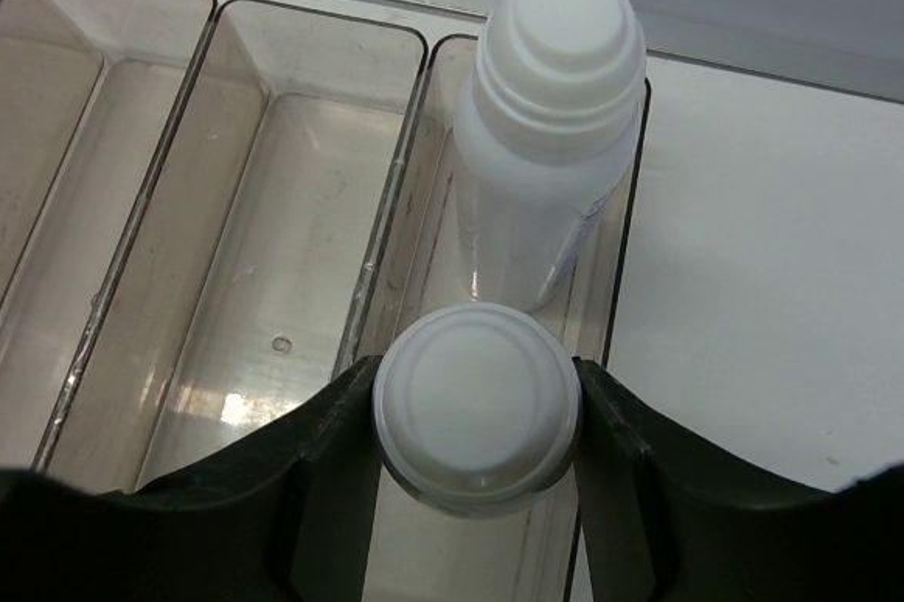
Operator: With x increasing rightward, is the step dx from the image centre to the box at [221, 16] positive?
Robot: no
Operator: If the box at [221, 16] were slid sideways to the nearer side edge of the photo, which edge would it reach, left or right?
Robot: left
